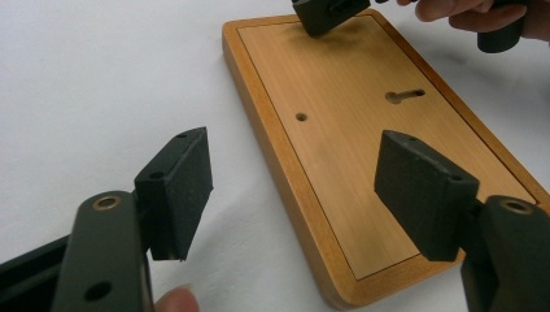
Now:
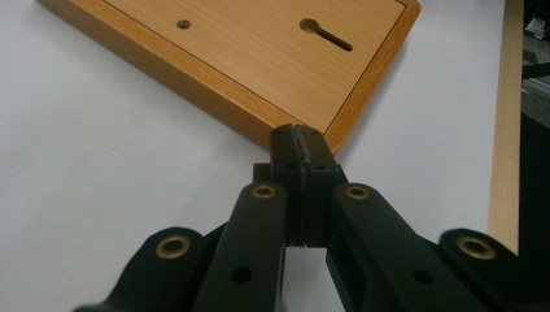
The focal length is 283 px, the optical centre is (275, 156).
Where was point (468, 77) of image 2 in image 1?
out of view
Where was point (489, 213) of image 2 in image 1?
out of view
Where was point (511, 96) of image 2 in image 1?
out of view
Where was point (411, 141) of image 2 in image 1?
[548, 153]
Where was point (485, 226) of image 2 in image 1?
out of view
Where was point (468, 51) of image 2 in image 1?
out of view
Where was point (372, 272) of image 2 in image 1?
on the gripper
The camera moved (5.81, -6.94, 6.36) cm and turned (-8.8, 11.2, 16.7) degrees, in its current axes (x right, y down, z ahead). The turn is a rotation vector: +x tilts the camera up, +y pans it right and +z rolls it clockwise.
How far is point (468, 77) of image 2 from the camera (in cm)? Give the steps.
Match in image 1: out of view, so can't triangulate
Estimated depth: about 17.3 cm
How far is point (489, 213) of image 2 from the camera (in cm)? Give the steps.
Match in image 1: out of view, so can't triangulate
Estimated depth: about 13.1 cm
